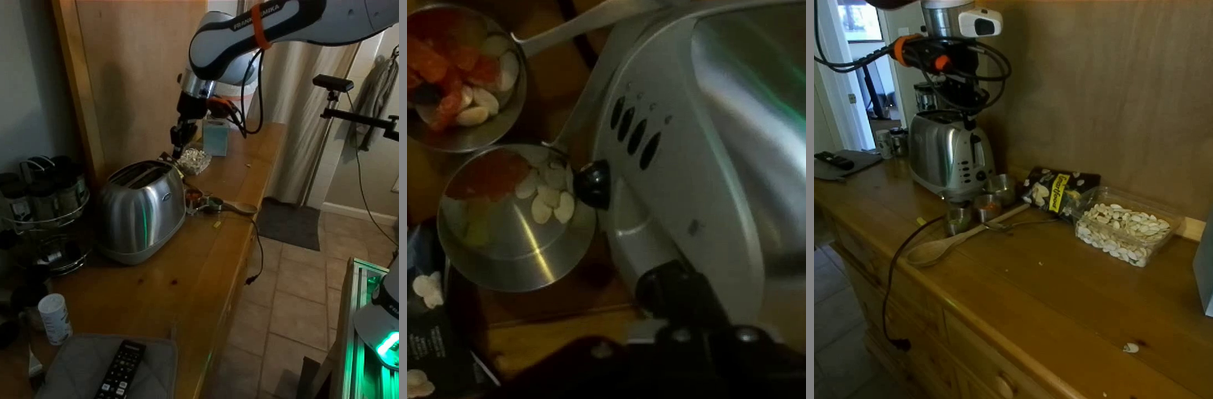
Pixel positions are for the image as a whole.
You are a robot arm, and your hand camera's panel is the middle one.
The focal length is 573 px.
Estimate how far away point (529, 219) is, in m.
0.342
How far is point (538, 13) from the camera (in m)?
0.288
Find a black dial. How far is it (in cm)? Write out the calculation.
Pixel: (592, 185)
Opposite edges: (591, 162), (591, 207)
Size in pixels = 207 - 162 = 45 px
Actual size ~ 2.1 cm
Depth = focal length * actual size / size in pixels = 573 * 2.1 / 45 = 26.7 cm
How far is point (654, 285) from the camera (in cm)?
16.6
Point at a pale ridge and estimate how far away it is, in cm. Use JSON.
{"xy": [642, 237], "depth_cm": 25.6}
